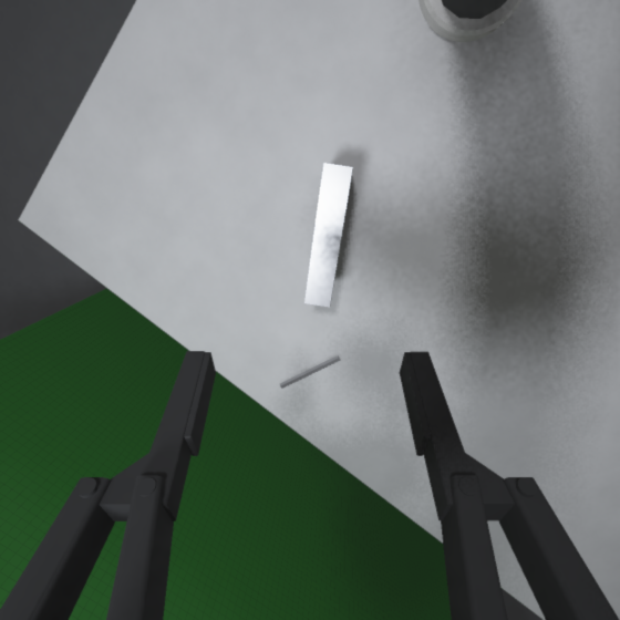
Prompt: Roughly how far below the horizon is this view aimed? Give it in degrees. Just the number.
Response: 70

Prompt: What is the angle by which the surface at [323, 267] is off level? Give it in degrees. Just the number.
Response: 0

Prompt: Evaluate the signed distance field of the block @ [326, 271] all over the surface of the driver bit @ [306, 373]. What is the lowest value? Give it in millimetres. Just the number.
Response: 91

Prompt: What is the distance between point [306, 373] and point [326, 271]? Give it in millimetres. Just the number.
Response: 173

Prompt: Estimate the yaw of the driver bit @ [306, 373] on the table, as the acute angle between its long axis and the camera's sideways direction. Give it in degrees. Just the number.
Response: 31

